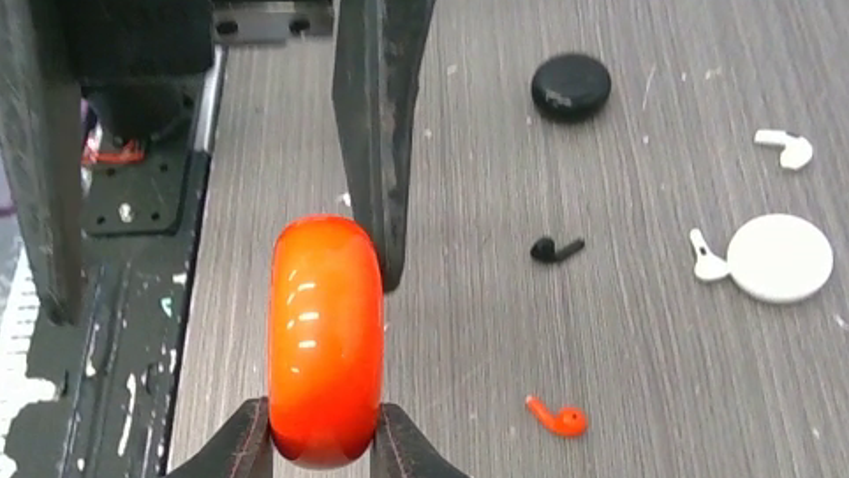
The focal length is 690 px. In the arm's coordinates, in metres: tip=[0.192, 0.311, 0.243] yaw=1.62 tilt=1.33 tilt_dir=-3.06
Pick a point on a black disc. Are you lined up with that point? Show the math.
Black disc: pixel (571, 87)
Going straight down, the gripper lands at: (322, 417)
Offset right in the picture ~ 0.125 m
Offset up in the picture ~ 0.276 m
Picture right, in the arm's axes = (cos(yaw), sin(yaw)) = (cos(1.62), sin(1.62)) = (-0.049, 0.999)
Picture up, in the arm's axes = (-sin(yaw), cos(yaw)) = (-0.999, -0.049)
Move = offset right * picture right + offset up * picture up = 0.125 * (-0.049, 0.999) + 0.276 * (-0.999, -0.049) = (-0.282, 0.111) m
Goal = tip + move = (0.192, 0.311) + (-0.282, 0.111) = (-0.090, 0.422) m
Length of the move = sqrt((-0.282)**2 + 0.111**2) = 0.303 m
Lined up (within 0.02 m)? 0.303 >= 0.02, so no
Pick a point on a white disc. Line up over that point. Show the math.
White disc: pixel (782, 260)
Going straight down, the gripper lands at: (322, 417)
Offset right in the picture ~ 0.215 m
Offset up in the picture ~ 0.145 m
Picture right, in the arm's axes = (cos(yaw), sin(yaw)) = (cos(1.62), sin(1.62)) = (-0.049, 0.999)
Picture up, in the arm's axes = (-sin(yaw), cos(yaw)) = (-0.999, -0.049)
Move = offset right * picture right + offset up * picture up = 0.215 * (-0.049, 0.999) + 0.145 * (-0.999, -0.049) = (-0.155, 0.208) m
Goal = tip + move = (0.192, 0.311) + (-0.155, 0.208) = (0.037, 0.519) m
Length of the move = sqrt((-0.155)**2 + 0.208**2) = 0.259 m
Lined up before moving (within 0.02 m)? 0.259 >= 0.02, so no
